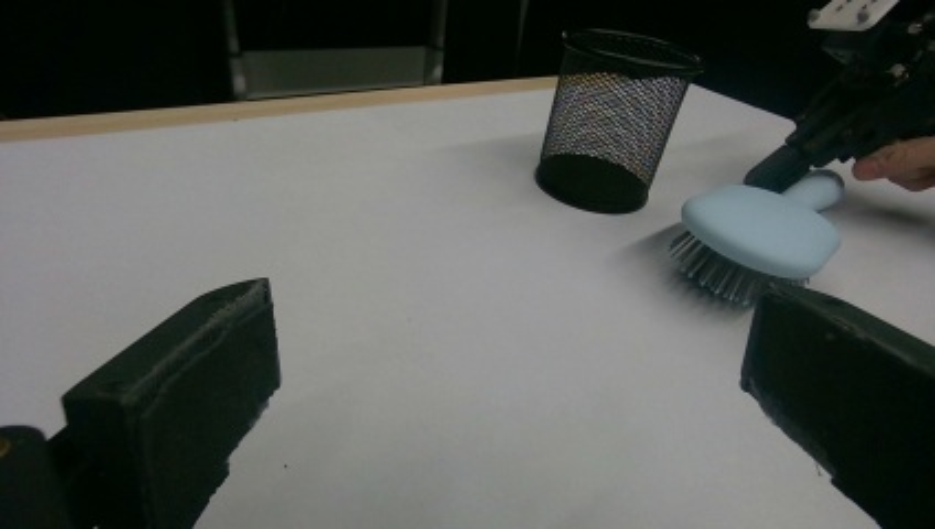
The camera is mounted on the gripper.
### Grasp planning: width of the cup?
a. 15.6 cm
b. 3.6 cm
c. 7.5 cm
c. 7.5 cm

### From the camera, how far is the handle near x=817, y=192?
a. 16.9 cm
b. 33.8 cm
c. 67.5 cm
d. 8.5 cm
b. 33.8 cm

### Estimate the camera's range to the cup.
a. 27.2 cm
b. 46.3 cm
a. 27.2 cm

